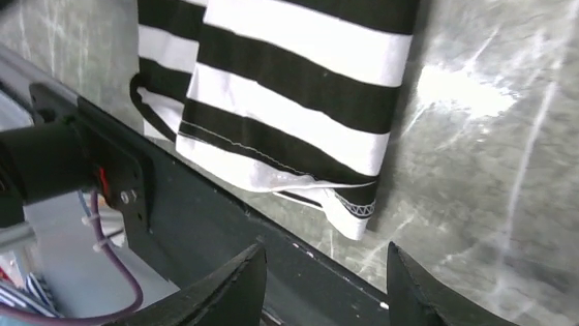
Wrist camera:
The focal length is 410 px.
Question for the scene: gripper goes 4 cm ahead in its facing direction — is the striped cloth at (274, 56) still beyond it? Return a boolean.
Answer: true
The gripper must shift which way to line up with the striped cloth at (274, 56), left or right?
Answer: left
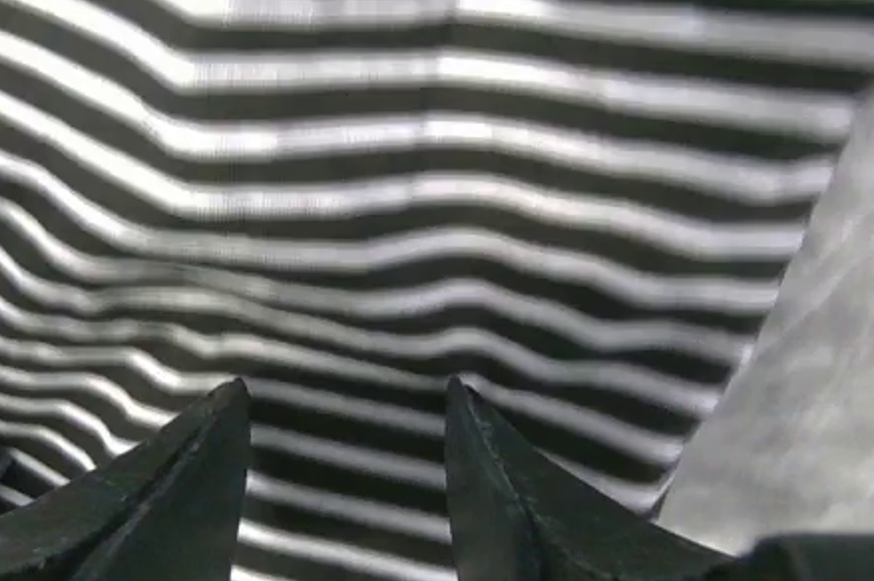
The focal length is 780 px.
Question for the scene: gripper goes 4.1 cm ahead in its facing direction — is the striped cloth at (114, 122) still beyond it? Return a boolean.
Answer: false
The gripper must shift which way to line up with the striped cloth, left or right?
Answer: left
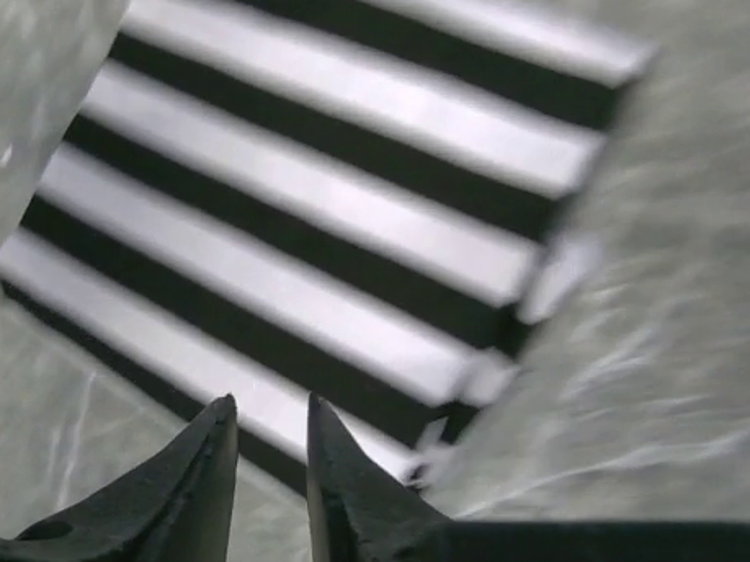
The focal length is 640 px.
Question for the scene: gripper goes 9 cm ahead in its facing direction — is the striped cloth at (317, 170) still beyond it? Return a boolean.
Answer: true
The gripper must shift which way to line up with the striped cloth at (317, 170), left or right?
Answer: right
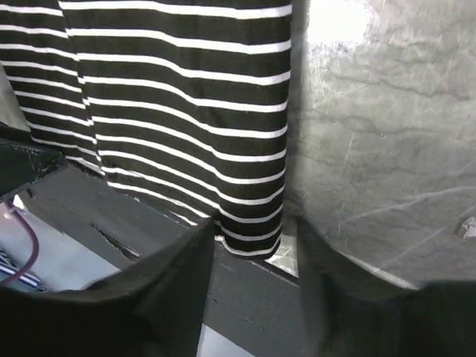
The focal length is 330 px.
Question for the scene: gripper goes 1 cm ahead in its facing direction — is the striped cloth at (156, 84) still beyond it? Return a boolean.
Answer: true
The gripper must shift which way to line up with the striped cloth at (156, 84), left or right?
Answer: left
